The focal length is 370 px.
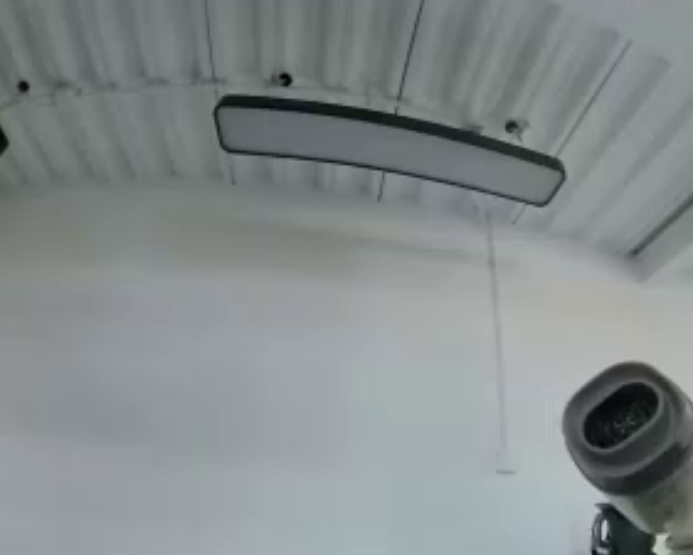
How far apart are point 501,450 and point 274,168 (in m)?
1.702

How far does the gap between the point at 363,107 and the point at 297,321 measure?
940 mm

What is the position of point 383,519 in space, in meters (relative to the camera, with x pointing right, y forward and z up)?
(0.088, 1.100, -0.816)

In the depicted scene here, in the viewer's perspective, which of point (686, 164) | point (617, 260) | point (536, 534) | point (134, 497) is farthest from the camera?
point (617, 260)

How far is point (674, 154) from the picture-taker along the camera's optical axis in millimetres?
1426

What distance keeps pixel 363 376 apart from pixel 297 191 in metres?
1.060

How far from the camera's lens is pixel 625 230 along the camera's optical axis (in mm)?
1856

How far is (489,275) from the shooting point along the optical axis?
1762 millimetres

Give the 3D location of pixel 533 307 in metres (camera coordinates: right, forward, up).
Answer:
(0.893, 1.665, -0.108)

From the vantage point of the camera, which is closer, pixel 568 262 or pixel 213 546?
pixel 213 546

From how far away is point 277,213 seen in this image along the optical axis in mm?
1933

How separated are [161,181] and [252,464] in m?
1.563

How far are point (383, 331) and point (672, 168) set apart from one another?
1.675m

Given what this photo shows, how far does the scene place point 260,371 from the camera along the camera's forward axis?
1441 mm

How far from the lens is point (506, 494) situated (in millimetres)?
1129

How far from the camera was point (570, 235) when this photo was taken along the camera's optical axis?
1.989 metres

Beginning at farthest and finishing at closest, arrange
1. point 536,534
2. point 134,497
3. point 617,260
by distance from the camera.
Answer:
1. point 617,260
2. point 134,497
3. point 536,534

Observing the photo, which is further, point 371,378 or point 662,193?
point 662,193

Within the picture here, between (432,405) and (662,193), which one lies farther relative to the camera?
(662,193)

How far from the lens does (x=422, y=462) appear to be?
1.218 m

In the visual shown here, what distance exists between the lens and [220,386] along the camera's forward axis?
1.405 meters

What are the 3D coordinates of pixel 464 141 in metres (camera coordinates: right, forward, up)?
(0.368, 1.239, 0.468)

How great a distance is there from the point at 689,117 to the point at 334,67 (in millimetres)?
1531
